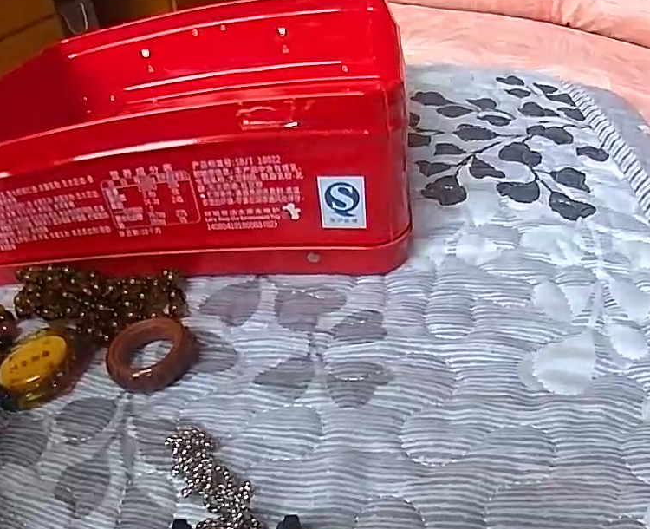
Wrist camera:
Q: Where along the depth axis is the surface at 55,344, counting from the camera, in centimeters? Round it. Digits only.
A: 17
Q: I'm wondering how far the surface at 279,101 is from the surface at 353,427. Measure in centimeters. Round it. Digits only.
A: 10
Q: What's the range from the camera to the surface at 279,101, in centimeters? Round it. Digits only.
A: 16
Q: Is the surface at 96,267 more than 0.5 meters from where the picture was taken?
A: nope
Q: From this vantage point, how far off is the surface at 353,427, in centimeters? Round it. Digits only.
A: 14
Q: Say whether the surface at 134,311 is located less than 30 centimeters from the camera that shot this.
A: yep
